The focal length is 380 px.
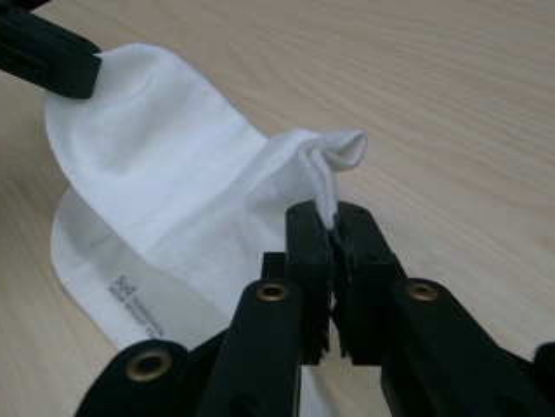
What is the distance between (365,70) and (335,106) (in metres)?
0.04

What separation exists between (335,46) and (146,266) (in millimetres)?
212

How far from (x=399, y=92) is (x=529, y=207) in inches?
4.35

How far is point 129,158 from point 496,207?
0.623 feet

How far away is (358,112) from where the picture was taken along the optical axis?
0.25m

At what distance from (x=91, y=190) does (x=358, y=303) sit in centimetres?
14.4

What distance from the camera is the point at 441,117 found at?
237 mm

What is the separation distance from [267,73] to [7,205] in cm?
20.0

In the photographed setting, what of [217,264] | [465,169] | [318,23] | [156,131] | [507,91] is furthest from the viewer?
[318,23]

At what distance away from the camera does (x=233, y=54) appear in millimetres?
304

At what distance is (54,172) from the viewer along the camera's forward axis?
0.856ft

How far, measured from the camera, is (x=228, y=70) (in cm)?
29.4

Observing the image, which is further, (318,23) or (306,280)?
(318,23)

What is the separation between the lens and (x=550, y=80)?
24.0cm

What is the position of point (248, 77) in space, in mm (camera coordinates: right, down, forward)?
(-21, -99, 285)

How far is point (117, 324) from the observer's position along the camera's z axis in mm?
195

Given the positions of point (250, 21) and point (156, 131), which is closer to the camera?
point (156, 131)

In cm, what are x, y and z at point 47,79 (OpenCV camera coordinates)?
(-10.3, -5.8, 17.2)

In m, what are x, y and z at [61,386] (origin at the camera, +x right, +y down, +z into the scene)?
(-0.103, 0.085, 0.183)

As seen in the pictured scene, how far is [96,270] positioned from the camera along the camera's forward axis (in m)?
0.21

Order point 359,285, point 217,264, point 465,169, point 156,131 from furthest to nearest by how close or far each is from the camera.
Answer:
1. point 465,169
2. point 156,131
3. point 217,264
4. point 359,285

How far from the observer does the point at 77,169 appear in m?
0.17

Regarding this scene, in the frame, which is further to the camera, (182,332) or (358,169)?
(358,169)
